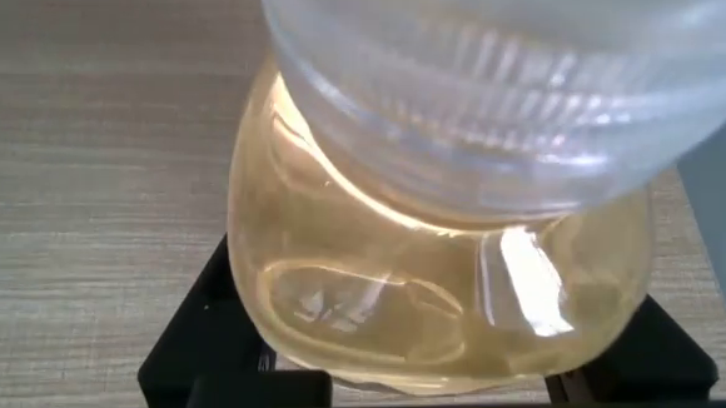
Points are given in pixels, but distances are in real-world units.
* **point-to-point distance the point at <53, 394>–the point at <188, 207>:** 10 cm.
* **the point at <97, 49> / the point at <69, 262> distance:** 13 cm.
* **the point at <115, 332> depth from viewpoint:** 18 cm.
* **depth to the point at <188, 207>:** 20 cm.
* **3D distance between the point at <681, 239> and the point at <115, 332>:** 30 cm.
